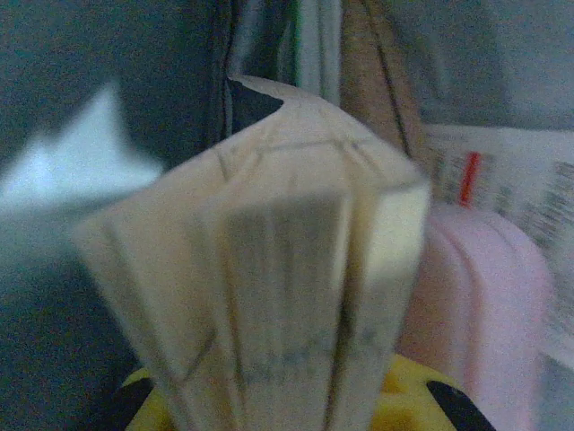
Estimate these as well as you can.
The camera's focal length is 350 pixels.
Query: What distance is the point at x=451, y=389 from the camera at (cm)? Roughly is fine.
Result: Roughly 6 centimetres.
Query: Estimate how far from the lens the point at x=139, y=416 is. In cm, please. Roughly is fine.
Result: Roughly 5 centimetres.
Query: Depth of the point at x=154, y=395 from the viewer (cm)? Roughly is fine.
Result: Roughly 6 centimetres.
